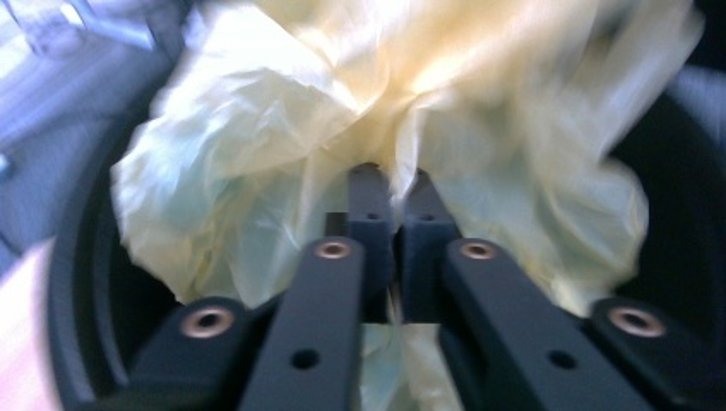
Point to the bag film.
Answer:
(257, 154)

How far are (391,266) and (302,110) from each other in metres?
0.068

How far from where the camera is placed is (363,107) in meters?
0.129

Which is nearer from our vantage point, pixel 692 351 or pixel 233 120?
pixel 692 351

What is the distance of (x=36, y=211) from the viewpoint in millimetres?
1197

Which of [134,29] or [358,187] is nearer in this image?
[358,187]

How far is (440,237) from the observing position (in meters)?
0.088

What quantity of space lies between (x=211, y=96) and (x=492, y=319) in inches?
4.36

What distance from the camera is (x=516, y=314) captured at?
0.062 m

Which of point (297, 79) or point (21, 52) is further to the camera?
point (21, 52)

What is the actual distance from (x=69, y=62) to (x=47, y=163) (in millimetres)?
567

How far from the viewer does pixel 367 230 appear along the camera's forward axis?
0.088m

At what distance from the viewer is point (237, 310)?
64 millimetres

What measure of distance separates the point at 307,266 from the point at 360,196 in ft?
0.105

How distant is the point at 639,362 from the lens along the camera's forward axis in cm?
5.4

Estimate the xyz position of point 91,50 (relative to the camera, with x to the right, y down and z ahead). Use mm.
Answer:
(-1199, -686, 1629)

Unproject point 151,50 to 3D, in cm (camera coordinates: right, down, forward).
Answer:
(-92.5, -68.0, 161.5)

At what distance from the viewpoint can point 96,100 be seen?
4.805 ft
